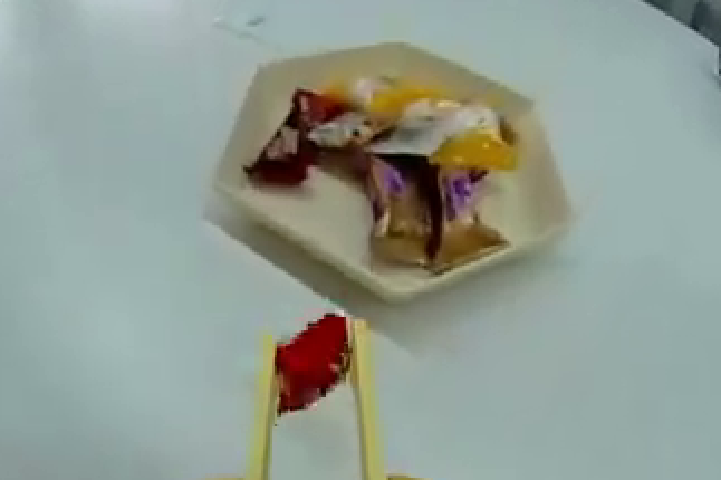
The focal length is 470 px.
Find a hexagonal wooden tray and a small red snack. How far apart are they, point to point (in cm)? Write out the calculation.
Hexagonal wooden tray: pixel (324, 217), depth ≈ 26.0 cm
Small red snack: pixel (311, 362), depth ≈ 13.7 cm
Gap across the image ≈ 5.4 cm
Depth gap = 26.0 - 13.7 = 12.3 cm
Total distance = sqrt(gap across the image^2 + depth gap^2) = sqrt(5.4^2 + 12.3^2) = 13.4 cm
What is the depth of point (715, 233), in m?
0.273
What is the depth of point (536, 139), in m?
0.275
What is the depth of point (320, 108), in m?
0.292
